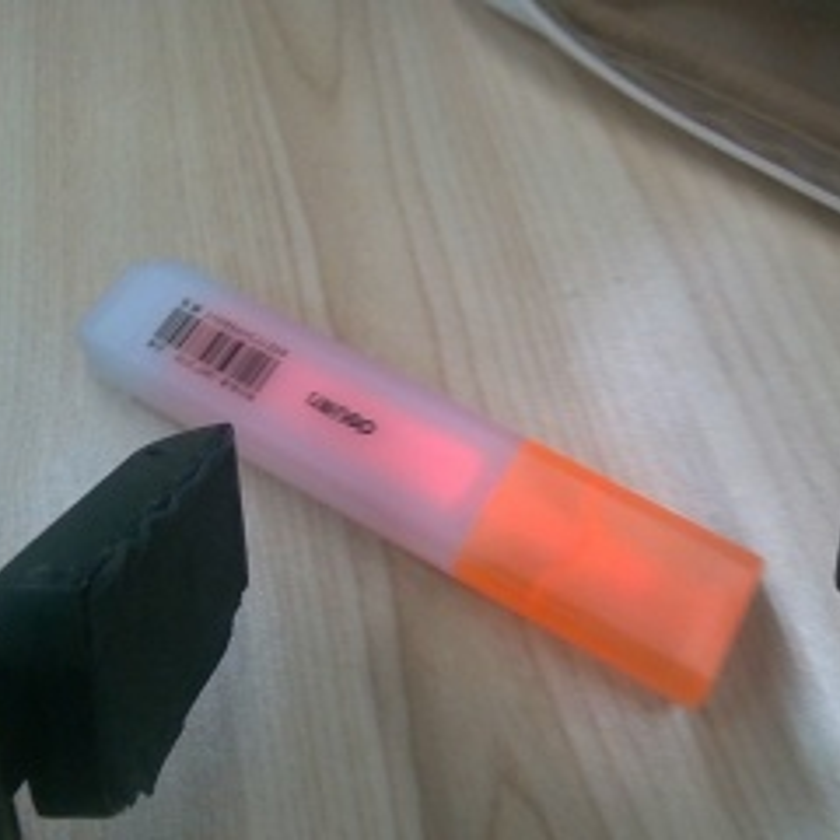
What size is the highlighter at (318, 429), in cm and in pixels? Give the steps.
Actual size ≈ 12.2 cm
Endpoints: (89, 315), (734, 637)
Size in pixels = √((734 - 89)² + (637 - 315)²) = 721 px
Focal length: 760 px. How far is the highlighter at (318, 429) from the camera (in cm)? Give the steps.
Depth = focal length × actual size / size in pixels = 760 × 12.2 / 721 = 12.9 cm
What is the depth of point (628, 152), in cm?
15.9
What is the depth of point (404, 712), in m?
0.119
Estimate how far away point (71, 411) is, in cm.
14.2
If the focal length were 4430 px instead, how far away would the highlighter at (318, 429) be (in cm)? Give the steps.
Depth = focal length × actual size / size in pixels = 4430 × 12.2 / 721 = 75.0 cm
